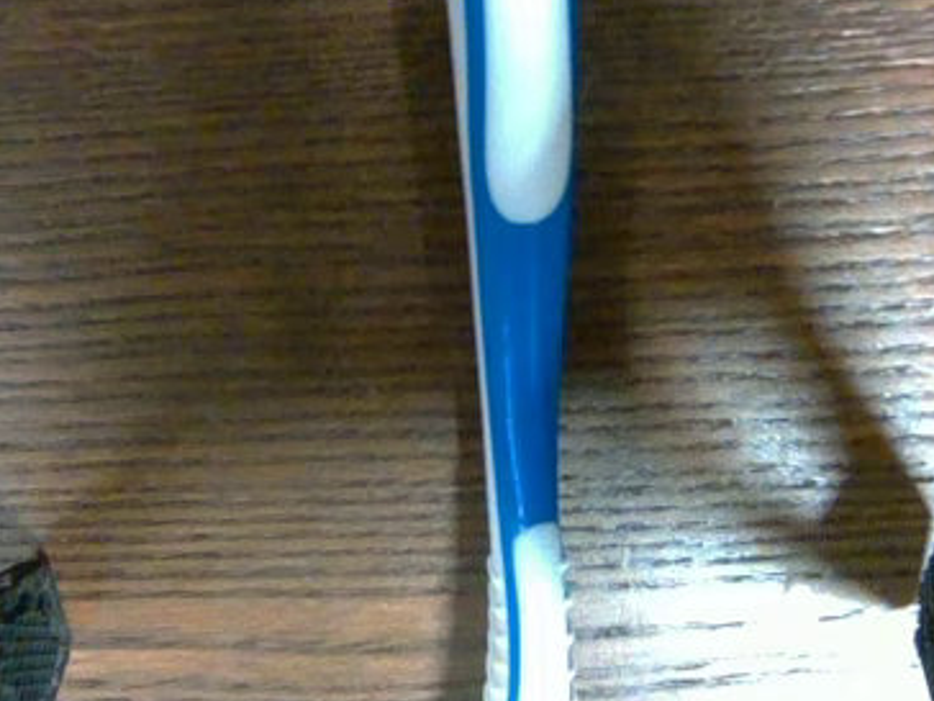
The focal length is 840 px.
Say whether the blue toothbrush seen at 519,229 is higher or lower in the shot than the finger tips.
higher
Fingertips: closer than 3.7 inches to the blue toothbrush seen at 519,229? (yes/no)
yes
